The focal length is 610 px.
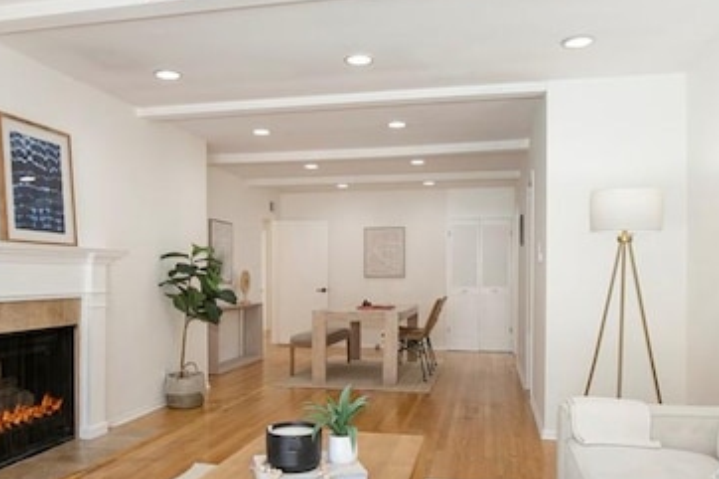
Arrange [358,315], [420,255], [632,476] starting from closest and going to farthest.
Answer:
1. [632,476]
2. [358,315]
3. [420,255]

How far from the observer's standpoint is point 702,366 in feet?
11.9

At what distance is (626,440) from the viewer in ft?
8.01

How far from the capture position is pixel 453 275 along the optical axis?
873 centimetres

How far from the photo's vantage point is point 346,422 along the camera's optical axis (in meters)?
2.07

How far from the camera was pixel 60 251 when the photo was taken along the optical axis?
375 cm

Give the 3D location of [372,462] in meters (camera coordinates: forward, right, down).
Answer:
(2.20, 0.05, 0.82)

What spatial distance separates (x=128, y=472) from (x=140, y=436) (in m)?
0.70

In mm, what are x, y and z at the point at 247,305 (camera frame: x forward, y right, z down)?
(7613, -1419, 835)

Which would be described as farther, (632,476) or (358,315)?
(358,315)

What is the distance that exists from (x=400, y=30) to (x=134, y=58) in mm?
1628

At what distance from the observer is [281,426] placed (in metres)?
2.02

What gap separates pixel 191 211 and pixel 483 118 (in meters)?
2.70

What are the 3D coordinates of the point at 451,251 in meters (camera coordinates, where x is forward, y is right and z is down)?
(8.76, 1.31, 0.19)

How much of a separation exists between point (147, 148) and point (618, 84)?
11.5 ft

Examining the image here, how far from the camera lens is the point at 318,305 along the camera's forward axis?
9186 millimetres

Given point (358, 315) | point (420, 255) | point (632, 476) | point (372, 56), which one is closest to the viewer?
point (632, 476)

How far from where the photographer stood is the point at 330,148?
6.30m

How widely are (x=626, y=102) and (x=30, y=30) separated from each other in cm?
358

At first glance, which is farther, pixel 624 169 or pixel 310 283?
pixel 310 283

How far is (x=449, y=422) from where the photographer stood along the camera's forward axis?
4.60 m

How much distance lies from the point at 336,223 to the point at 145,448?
572cm

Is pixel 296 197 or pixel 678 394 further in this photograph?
pixel 296 197
